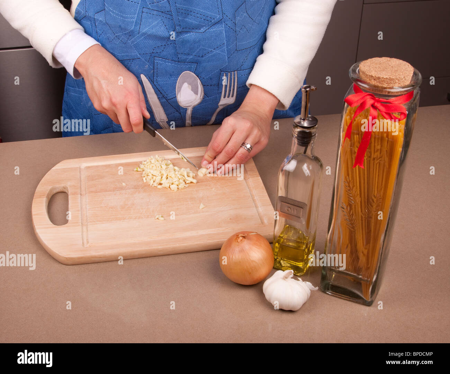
how far away is the knife @ (164, 140) from the spaghetti in jar @ (369, 174)
Measure in cm. Digits only.
Answer: 44
how far the olive oil bottle @ (298, 195) from the red ribbon @ (374, 106)
Measure in cm. Digits only.
Answer: 18
Which sits closer to the camera, the chopped garlic @ (165, 174) or the olive oil bottle @ (298, 195), in this frame?
Answer: olive oil bottle
Say the depth of the onion @ (246, 258). Measure in cm. Digits only.
Answer: 85
i need the depth for the point at (169, 124)
Measure in cm. Digits only.
Answer: 129
Does the spaghetti in jar @ (369, 174) appear closer to the camera than the knife @ (164, 140) in this picture?
Answer: Yes.
